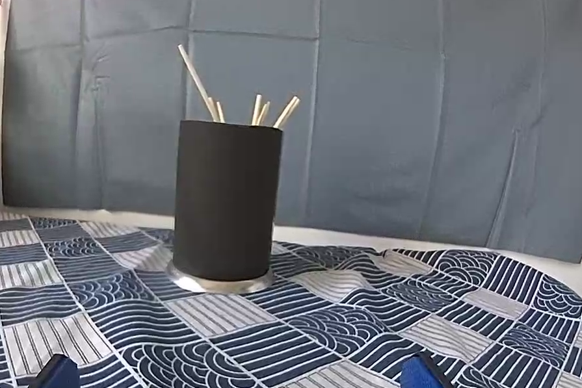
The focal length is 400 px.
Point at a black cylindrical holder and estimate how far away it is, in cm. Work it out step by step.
Location: (227, 181)
Edge pixels: (218, 291), (231, 124)
Size in pixels = √((231 − 218)² + (291 − 124)²) = 168 px
True size ≈ 15.7 cm
Depth = focal length × true size ÷ size in pixels = 400 × 15.7 ÷ 168 = 37.4 cm
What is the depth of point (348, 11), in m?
0.537
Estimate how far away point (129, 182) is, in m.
0.657
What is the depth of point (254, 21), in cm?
56.0
